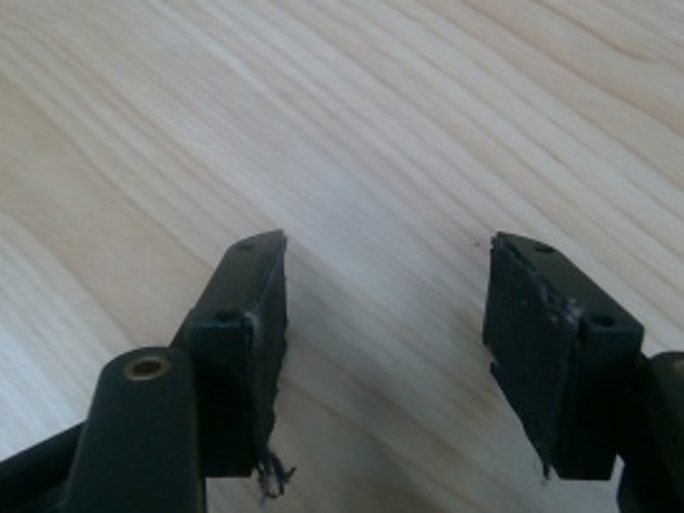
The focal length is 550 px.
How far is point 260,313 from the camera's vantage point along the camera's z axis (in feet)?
0.24

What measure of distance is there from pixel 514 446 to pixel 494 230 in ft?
0.15

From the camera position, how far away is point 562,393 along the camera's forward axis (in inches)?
2.84

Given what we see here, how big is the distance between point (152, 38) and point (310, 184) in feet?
0.20

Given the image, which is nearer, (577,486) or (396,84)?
(577,486)

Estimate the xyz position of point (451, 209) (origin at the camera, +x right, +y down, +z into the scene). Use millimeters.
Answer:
(25, -11, 125)

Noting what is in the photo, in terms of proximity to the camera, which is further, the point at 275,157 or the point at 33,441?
the point at 275,157

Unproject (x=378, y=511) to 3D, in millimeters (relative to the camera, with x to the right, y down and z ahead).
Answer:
(7, 46, 99)

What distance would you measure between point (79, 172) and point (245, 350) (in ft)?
0.26

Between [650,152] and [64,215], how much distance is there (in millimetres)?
139

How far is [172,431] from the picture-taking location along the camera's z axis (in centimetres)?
5.8

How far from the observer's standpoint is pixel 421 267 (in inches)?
4.68

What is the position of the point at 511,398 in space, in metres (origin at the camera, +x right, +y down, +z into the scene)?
(0.030, 0.026, 0.099)

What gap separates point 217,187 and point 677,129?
0.12 m

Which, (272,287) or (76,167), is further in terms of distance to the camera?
(76,167)

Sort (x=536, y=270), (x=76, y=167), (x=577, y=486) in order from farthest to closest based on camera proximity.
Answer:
(x=76, y=167) → (x=577, y=486) → (x=536, y=270)

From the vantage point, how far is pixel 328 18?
0.485 feet

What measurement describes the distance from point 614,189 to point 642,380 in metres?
0.07

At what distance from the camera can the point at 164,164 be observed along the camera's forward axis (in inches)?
5.00

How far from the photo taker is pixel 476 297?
0.12 m

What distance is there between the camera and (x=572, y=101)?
0.14m

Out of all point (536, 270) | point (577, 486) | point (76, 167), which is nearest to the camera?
point (536, 270)

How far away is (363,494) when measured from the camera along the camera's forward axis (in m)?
0.10
